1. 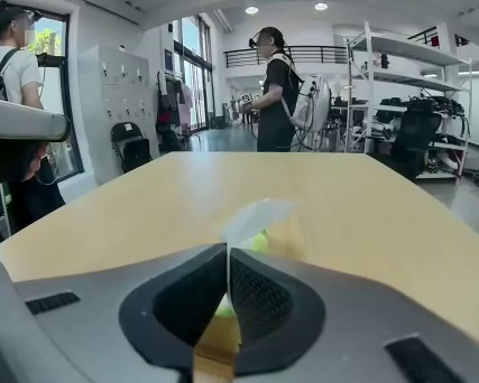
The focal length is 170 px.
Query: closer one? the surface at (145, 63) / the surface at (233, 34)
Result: The surface at (145, 63).
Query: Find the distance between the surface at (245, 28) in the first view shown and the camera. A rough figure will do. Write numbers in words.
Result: Fourteen feet.
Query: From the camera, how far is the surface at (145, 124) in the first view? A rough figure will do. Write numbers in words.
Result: Seven feet.
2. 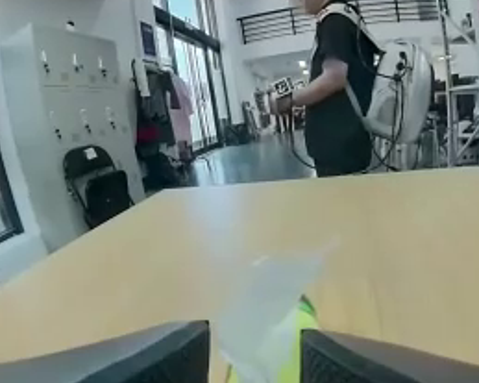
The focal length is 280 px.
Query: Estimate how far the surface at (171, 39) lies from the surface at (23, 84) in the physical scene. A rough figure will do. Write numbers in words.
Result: Ten feet.
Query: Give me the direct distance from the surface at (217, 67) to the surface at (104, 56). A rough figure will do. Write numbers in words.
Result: Twelve feet.
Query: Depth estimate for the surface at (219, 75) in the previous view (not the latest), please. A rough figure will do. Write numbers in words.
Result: Fifteen feet.
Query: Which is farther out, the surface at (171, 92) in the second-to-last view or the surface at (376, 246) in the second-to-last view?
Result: The surface at (171, 92) in the second-to-last view.
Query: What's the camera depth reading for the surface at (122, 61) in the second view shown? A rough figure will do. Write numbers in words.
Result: Ten feet.
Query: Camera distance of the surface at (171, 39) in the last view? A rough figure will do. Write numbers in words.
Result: Thirteen feet.
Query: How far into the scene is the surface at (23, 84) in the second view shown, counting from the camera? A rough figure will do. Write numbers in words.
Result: Five feet.
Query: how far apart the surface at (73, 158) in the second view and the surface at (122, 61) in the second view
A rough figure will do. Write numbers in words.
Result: Six feet.
